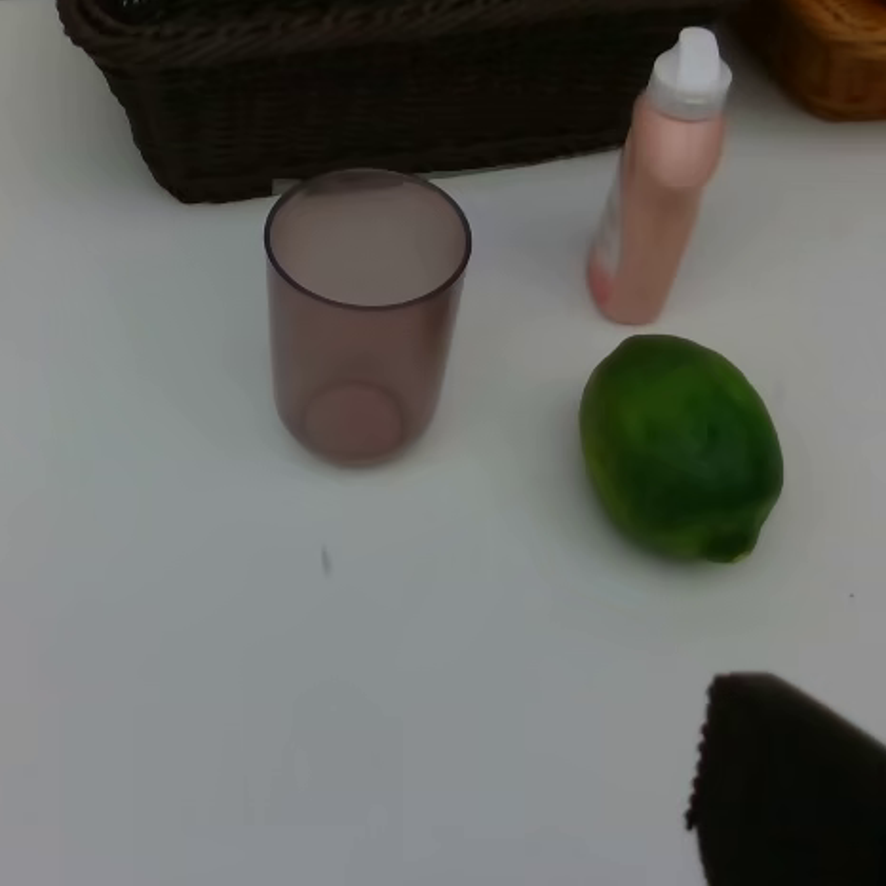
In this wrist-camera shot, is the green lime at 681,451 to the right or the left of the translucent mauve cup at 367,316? right
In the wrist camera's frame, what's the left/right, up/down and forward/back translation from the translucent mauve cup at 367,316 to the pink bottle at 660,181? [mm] 117 mm to the right, 57 mm up, 57 mm forward
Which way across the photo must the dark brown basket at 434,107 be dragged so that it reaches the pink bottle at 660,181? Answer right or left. right
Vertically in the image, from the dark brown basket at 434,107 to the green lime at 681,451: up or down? down
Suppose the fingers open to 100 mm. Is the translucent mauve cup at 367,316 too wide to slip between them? nope
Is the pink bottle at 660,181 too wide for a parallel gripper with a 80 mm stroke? nope
